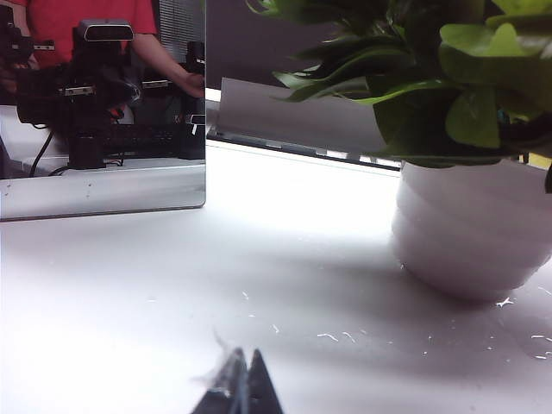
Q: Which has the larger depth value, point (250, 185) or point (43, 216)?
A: point (250, 185)
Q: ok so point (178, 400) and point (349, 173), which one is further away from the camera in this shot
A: point (349, 173)
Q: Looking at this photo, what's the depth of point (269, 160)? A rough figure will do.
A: roughly 19 inches
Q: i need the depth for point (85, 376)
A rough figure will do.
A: roughly 9 inches
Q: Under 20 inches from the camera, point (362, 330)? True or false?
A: true
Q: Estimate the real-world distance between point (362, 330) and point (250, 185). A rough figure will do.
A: roughly 8 inches
